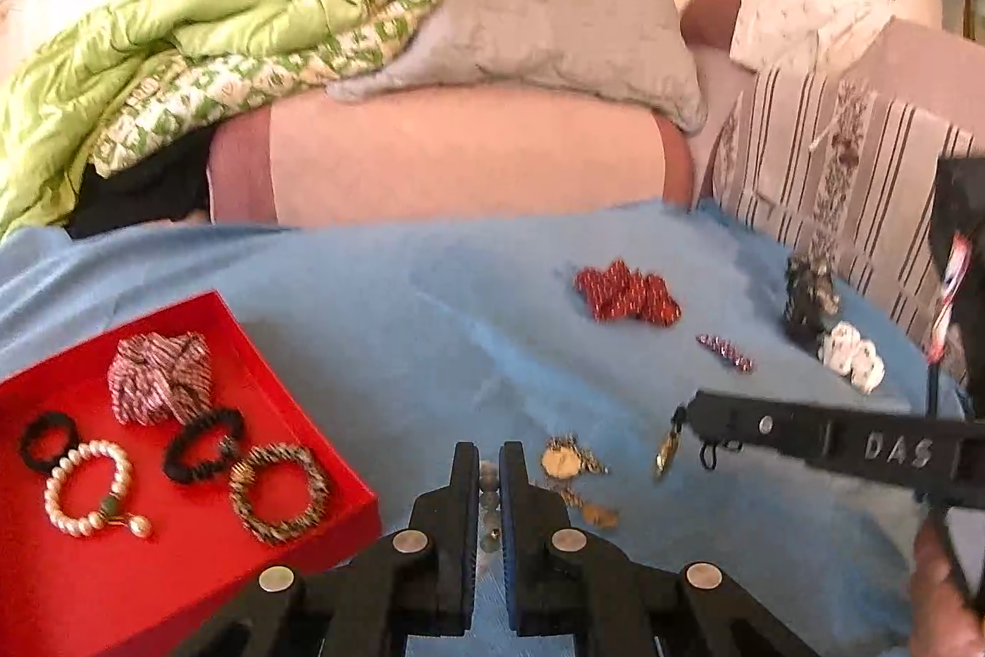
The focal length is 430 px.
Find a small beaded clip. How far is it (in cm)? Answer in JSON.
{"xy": [721, 347], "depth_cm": 35.4}
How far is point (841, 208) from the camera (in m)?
0.48
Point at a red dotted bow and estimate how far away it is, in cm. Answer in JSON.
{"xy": [616, 293], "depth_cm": 37.2}
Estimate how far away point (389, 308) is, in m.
0.36
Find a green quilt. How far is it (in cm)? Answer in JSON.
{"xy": [212, 35], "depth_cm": 38.5}
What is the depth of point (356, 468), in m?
0.23
